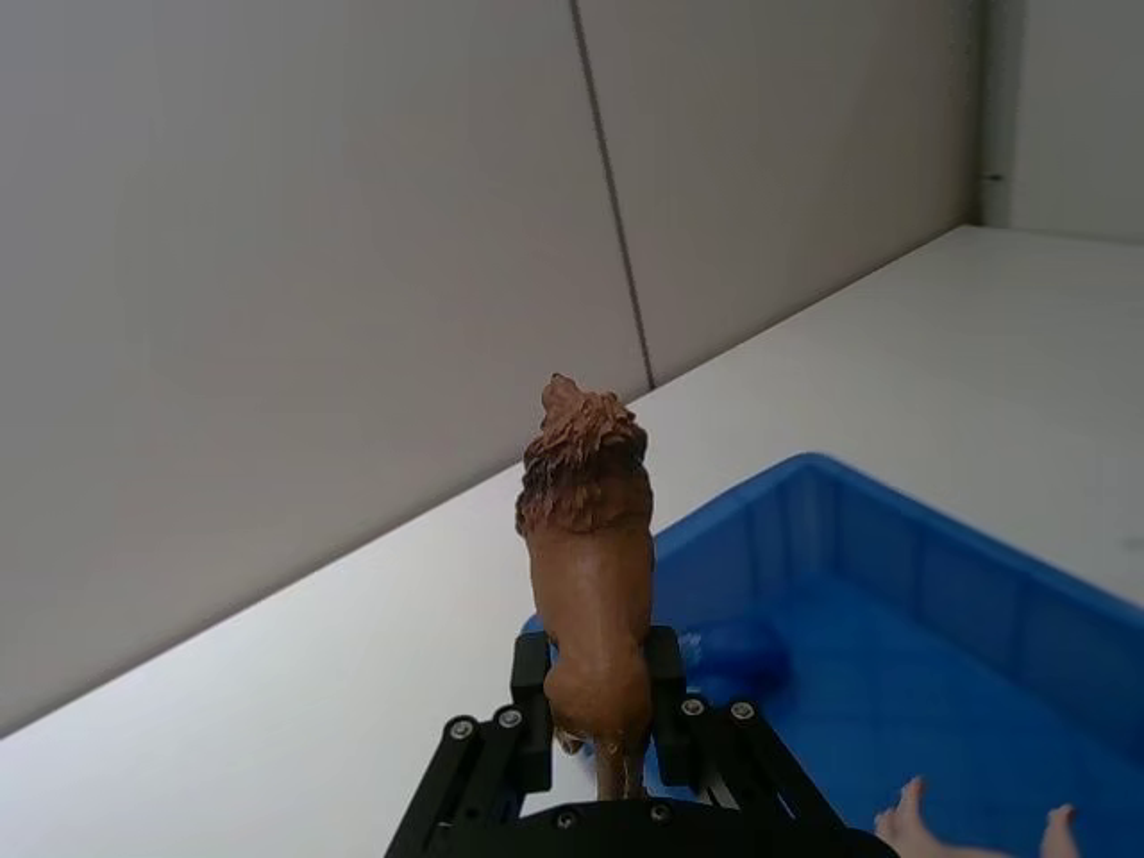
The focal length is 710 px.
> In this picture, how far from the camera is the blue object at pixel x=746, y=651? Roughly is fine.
roughly 12 inches
